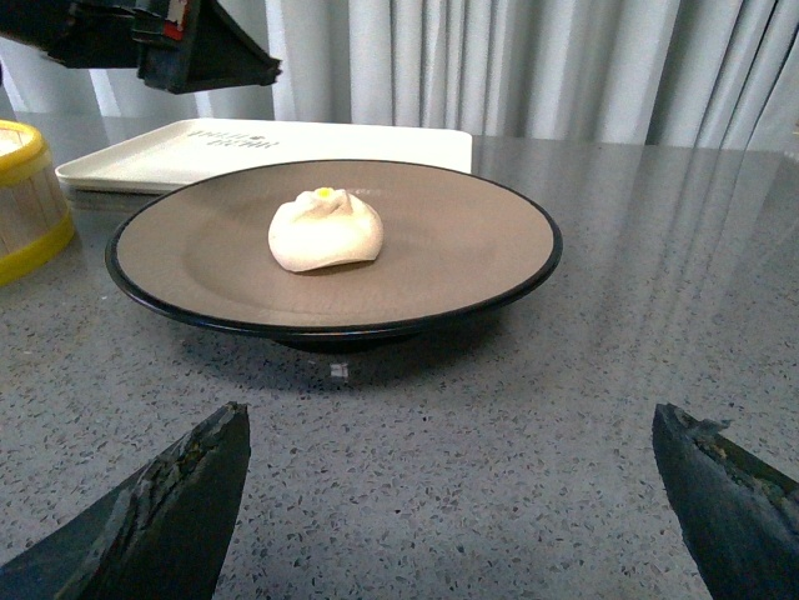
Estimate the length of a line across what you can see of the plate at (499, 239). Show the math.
True size: about 20.0 cm
Edge pixels: (105, 256), (561, 256)
Apparent size = 561 - 105 = 456 px
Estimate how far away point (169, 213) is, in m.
0.267
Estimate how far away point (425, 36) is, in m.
0.621
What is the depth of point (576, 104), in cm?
66.8
